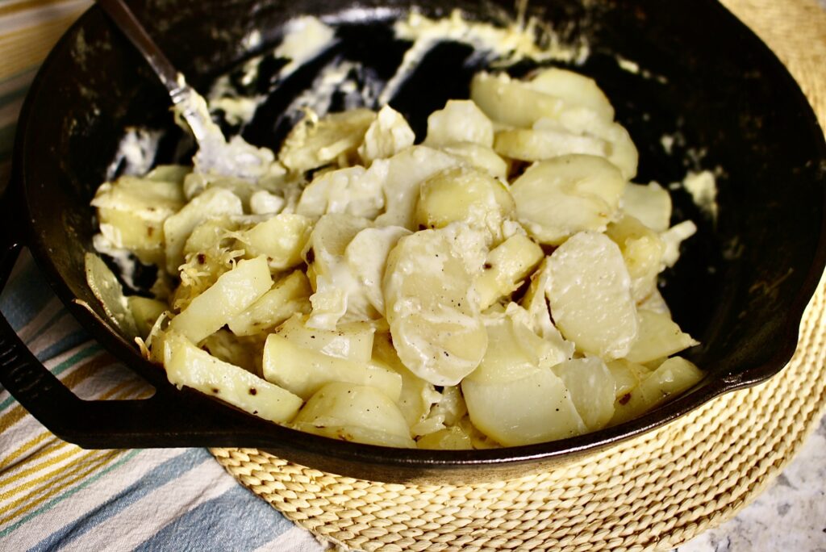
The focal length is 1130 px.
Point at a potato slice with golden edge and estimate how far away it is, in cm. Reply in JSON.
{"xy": [434, 308], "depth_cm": 38.3}
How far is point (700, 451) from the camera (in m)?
0.40
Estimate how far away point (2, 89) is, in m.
0.50
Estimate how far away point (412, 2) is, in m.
0.53
